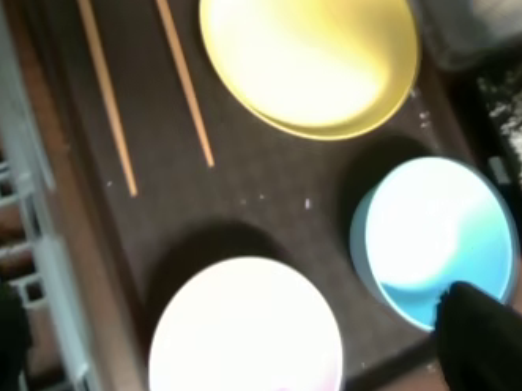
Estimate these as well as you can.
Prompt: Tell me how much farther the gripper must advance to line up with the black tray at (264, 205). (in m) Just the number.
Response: 0.242

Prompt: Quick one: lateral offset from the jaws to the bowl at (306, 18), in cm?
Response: right 6.7

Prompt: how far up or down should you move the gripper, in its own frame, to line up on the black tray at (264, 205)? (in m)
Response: down 0.143

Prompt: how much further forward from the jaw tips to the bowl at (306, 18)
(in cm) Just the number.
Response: 34.8

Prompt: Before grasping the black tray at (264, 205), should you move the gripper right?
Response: yes

